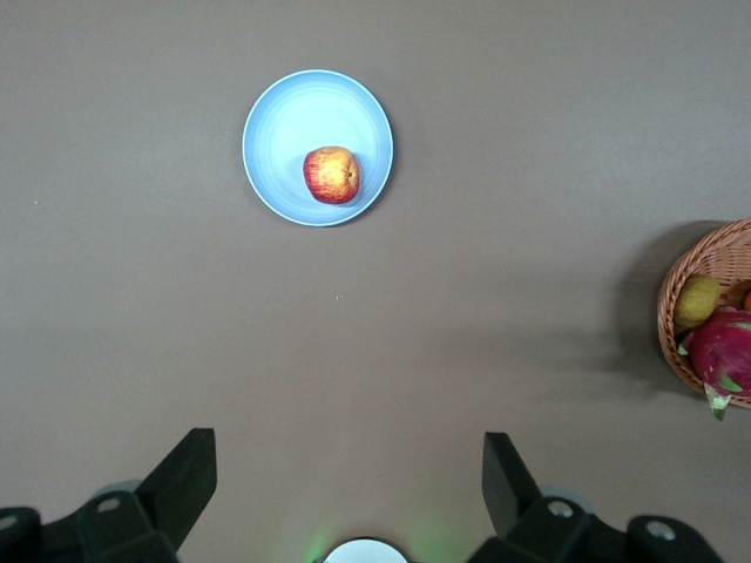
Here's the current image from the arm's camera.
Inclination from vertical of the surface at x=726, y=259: 80 degrees
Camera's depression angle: 81 degrees
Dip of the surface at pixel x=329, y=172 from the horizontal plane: 2 degrees
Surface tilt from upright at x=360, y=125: 80 degrees
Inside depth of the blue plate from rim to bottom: 0.6 inches
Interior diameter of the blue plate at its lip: 7.3 inches
